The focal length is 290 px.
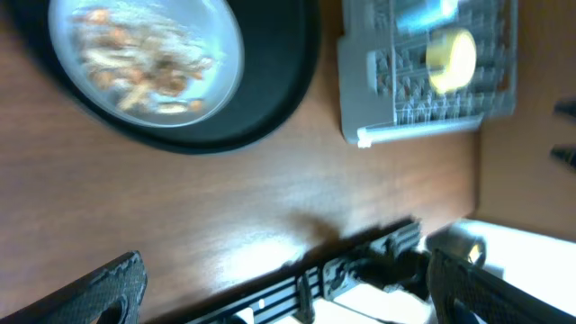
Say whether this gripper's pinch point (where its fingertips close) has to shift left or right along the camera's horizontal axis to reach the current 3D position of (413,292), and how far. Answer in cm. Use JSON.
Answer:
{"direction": "right", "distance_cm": 17.6}

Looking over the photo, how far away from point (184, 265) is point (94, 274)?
0.323 m

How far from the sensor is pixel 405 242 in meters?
0.624

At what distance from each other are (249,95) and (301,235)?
237 millimetres

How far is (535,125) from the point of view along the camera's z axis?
71.3 cm

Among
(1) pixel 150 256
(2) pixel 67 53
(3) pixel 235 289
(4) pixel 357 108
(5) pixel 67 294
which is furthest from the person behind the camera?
(4) pixel 357 108

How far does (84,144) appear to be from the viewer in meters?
0.301

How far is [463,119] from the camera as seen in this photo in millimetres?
643

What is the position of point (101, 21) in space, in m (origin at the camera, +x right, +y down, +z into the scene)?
(-0.189, -0.142, 0.291)

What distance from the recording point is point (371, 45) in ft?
1.478

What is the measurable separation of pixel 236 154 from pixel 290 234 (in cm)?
15.9

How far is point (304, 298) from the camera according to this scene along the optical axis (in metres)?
0.463

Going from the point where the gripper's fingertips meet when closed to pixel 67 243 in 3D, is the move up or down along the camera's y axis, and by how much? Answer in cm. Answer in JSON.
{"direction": "down", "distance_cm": 5.0}

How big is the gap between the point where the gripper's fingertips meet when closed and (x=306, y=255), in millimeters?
412

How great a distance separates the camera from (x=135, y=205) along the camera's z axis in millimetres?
332

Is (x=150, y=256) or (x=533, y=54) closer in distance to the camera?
(x=150, y=256)

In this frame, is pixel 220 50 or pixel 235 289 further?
pixel 235 289

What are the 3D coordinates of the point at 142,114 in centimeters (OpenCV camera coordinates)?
(-15.7, -5.1, 31.3)

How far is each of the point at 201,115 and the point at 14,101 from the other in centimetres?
17.0

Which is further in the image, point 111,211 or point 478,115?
point 478,115

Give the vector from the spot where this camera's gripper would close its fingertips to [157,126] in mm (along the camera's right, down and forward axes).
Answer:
(-143, -73, 225)

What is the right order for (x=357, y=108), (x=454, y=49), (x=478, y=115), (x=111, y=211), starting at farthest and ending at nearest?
(x=478, y=115) > (x=454, y=49) > (x=357, y=108) > (x=111, y=211)

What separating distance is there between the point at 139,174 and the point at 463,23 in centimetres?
66.9

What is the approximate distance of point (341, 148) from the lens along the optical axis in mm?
518

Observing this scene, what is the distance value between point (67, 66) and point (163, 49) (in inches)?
3.64

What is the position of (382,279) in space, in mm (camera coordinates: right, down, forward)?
(144, 182, 452)

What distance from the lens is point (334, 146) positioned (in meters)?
0.508
